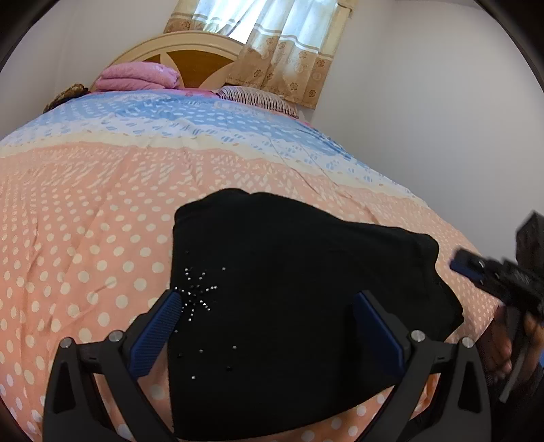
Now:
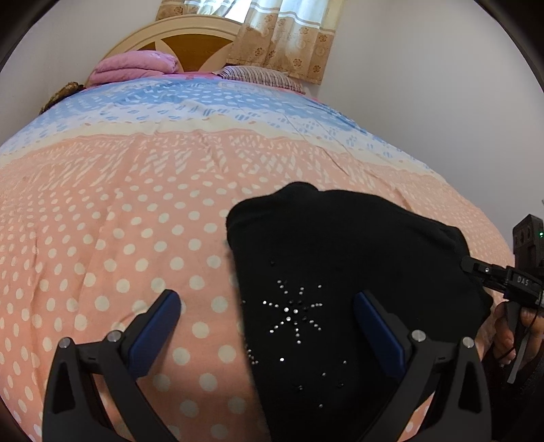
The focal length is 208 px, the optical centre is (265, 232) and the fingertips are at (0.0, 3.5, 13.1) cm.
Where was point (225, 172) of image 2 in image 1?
[199, 185]
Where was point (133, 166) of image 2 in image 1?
[124, 174]
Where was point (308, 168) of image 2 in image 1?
[279, 185]
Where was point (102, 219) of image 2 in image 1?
[93, 215]
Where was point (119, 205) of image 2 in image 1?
[108, 205]
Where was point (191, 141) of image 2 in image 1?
[176, 157]
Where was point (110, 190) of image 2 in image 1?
[103, 193]
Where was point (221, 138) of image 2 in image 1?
[203, 156]
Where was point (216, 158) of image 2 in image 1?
[195, 173]
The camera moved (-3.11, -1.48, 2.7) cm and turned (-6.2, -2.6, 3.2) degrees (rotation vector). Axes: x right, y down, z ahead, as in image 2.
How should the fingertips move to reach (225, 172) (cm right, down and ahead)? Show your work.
Match in image 1: (199, 185)
Lens distortion: too large to triangulate
Depth ≈ 21.1 cm
Right of the camera ≈ -4.3 cm
Down from the camera ≈ -6.3 cm
From the fingertips = (right, down, depth) − fingertips = (-4.3, -6.3, 21.1) − (0.0, 3.5, 13.1) = (-4.3, -9.8, 8.0) cm
If I closed now, would that point be between the fingertips? no
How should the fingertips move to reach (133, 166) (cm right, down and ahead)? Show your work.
Match in image 1: (124, 174)
Lens distortion: too large to triangulate
Depth ≈ 19.9 cm
Right of the camera ≈ -15.5 cm
Down from the camera ≈ -7.7 cm
From the fingertips = (right, down, depth) − fingertips = (-15.5, -7.7, 19.9) − (0.0, 3.5, 13.1) = (-15.5, -11.2, 6.8) cm
If I closed now, would that point be between the fingertips? no
